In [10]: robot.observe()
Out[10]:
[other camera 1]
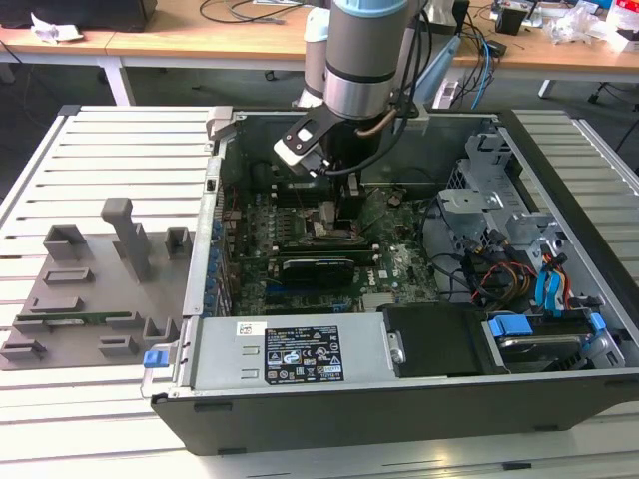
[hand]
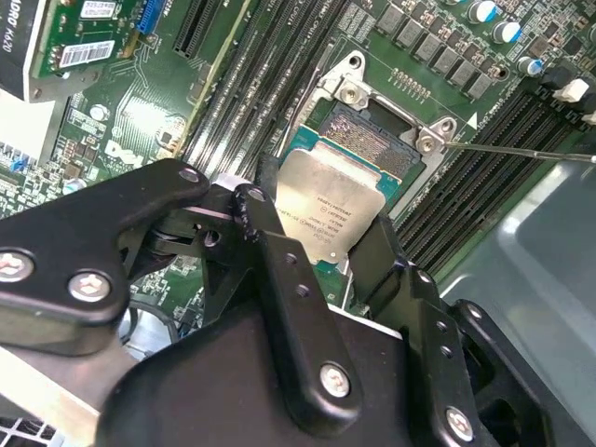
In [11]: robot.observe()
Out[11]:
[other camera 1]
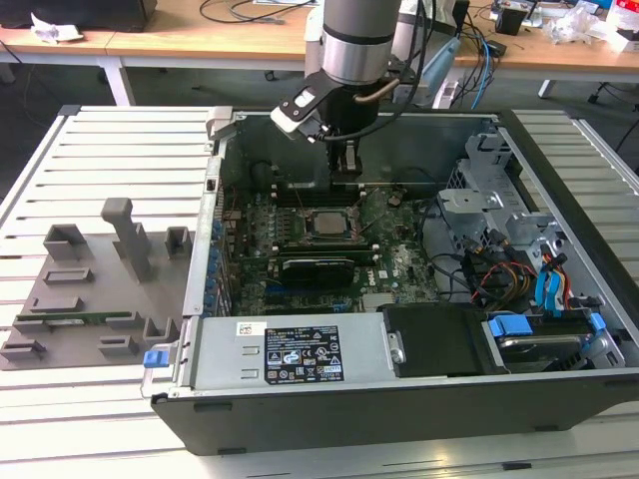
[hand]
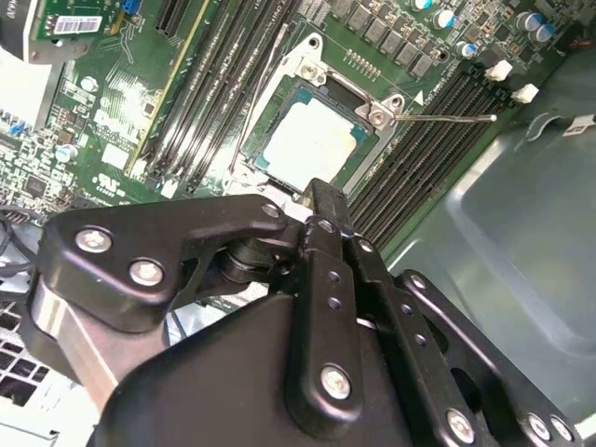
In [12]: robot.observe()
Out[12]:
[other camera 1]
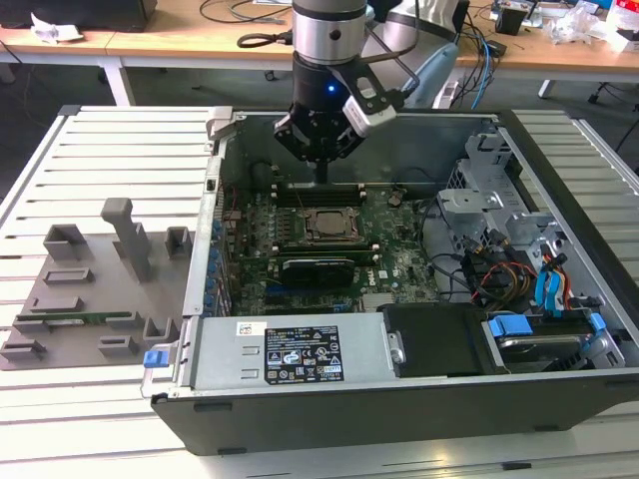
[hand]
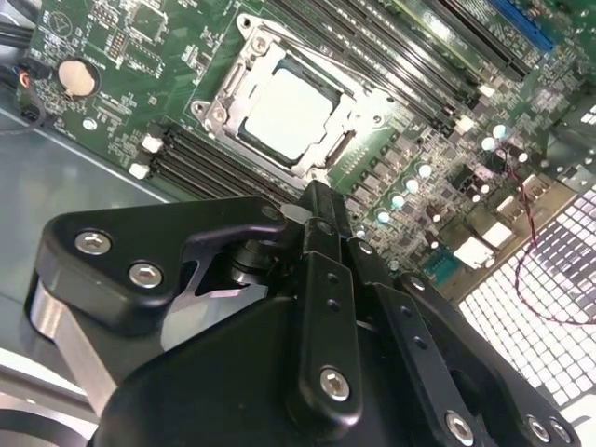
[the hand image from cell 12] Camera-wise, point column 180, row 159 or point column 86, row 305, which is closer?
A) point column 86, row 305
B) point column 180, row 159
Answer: A)
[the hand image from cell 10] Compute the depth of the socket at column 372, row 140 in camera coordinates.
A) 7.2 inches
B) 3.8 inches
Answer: A)
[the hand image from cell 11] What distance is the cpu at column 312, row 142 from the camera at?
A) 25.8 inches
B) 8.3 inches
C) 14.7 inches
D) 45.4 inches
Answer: B)
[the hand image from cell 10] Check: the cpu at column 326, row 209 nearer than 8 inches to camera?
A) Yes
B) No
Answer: A)
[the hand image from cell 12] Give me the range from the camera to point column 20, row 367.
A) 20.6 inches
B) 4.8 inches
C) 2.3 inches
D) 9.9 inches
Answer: B)
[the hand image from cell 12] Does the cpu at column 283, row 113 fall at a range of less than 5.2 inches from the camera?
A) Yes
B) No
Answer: B)
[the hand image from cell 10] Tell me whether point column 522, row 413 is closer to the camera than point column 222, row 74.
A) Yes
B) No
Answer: A)
